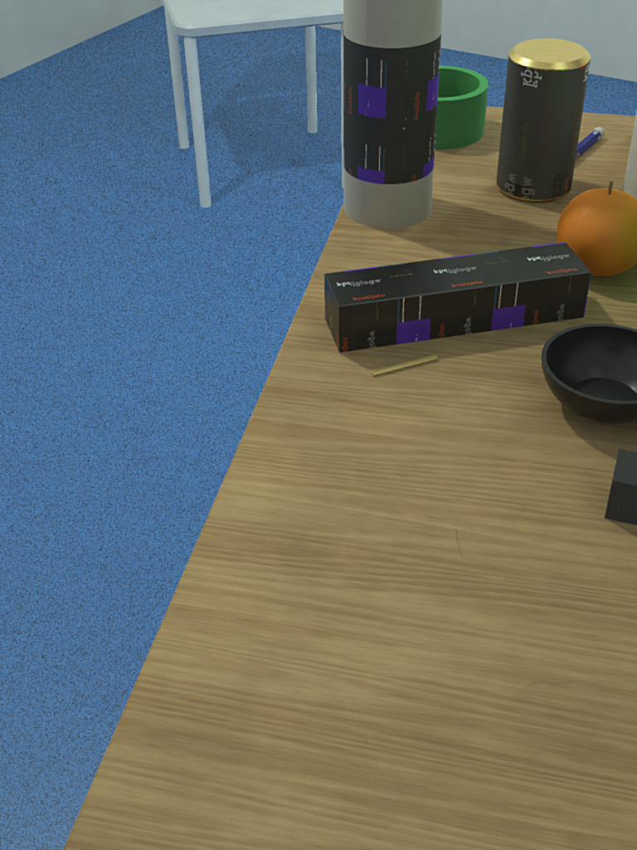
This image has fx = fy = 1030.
**Can you estimate how far the point at (490, 275) is from the bowl @ (594, 371)?**
10.1 centimetres

**Tell me the distance between the camera and the can @ (542, 119).**
84.2 centimetres

**Let me know the depth of the box @ (454, 295).**
71.2 centimetres

**distance camera the bowl @ (594, 371)**
68.7 centimetres

